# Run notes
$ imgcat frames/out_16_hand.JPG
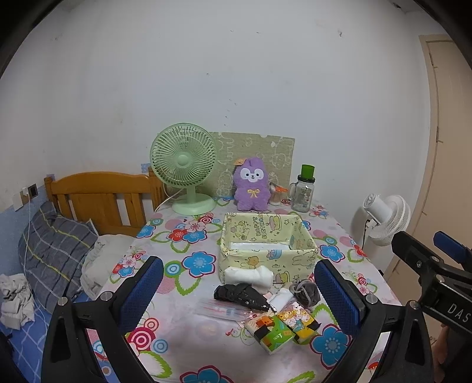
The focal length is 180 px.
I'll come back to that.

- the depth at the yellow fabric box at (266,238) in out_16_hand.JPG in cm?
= 48.7
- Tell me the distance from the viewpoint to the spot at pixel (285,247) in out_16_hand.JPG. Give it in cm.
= 48.3
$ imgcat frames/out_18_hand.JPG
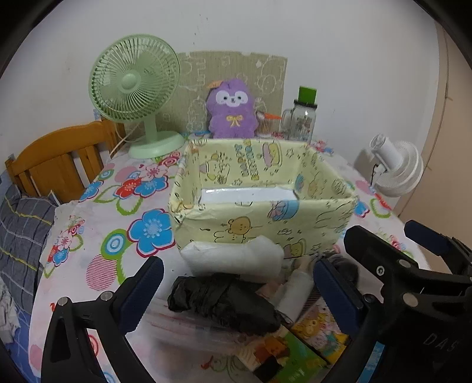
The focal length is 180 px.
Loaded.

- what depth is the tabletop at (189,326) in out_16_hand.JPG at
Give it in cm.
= 26.6
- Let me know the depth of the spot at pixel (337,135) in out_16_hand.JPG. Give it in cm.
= 72.2
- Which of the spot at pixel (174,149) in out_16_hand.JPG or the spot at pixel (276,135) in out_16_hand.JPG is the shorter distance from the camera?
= spot at pixel (174,149) in out_16_hand.JPG
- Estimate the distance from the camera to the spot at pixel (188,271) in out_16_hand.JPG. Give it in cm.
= 40.1
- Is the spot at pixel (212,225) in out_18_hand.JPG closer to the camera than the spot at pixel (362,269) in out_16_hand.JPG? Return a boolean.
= True
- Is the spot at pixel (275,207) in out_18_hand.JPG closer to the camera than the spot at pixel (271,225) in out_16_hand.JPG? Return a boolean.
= True
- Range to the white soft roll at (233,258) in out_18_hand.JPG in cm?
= 15.0
